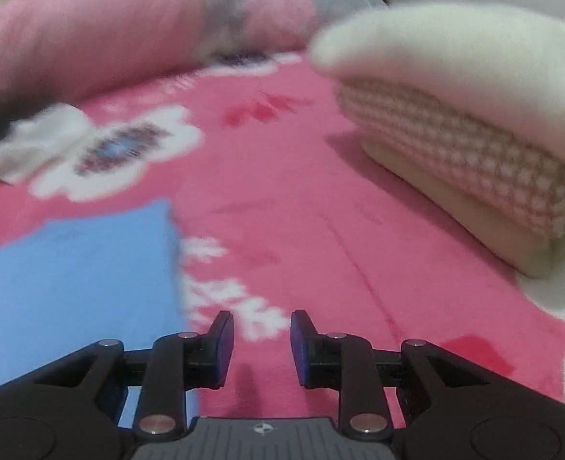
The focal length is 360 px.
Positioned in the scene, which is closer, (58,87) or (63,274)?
(63,274)

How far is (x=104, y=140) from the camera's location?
19.06 inches

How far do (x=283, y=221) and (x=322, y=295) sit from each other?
85 mm

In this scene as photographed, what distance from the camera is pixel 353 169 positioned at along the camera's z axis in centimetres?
35.5

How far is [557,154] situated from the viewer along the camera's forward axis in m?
0.15

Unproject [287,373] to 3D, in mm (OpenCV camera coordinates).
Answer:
(3, 74, 178)

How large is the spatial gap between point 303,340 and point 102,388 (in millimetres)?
60

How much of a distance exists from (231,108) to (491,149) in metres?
0.41

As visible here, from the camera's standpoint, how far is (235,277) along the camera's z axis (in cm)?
23.9

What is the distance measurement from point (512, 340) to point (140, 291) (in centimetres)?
23.1

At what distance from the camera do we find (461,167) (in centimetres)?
22.7

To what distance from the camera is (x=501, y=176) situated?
0.20m

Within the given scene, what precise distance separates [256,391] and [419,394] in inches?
4.63

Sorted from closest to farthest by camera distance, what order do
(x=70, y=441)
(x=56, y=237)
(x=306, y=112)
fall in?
(x=70, y=441) < (x=56, y=237) < (x=306, y=112)

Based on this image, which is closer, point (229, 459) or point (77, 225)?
point (229, 459)

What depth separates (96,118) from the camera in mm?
564

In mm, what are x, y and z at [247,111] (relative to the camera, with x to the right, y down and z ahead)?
(-50, -172, 510)

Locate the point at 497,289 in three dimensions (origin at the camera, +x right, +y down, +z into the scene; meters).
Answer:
(0.143, 0.039, 0.208)

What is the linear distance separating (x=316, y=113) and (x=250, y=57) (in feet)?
1.31

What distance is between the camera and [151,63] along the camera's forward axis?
0.66 m

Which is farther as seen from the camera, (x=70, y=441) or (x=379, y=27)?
(x=379, y=27)

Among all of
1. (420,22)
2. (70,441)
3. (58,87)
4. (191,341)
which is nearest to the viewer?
(70,441)

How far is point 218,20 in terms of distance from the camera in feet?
2.23
